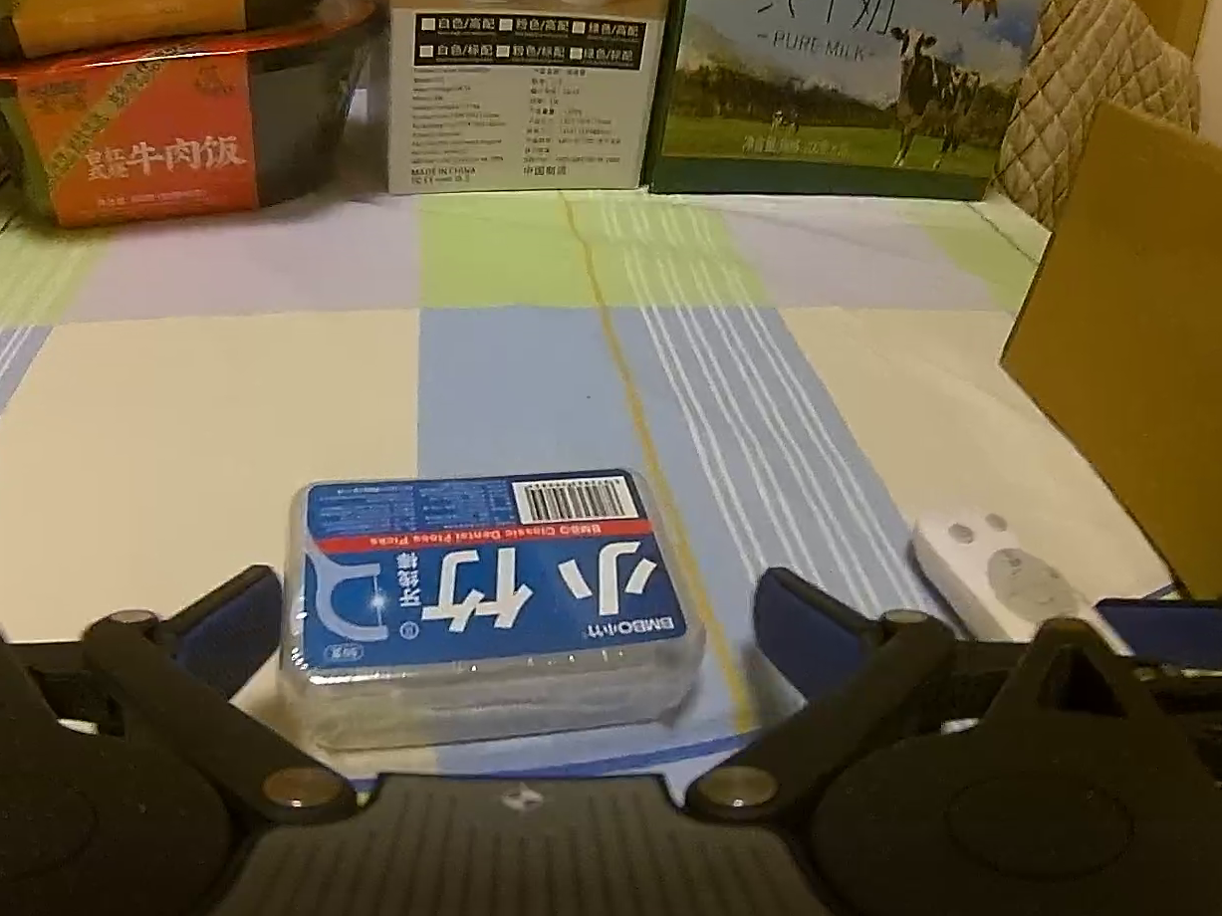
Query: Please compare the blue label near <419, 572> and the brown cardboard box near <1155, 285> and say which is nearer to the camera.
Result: blue label
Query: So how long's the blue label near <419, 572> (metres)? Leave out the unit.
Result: 0.074
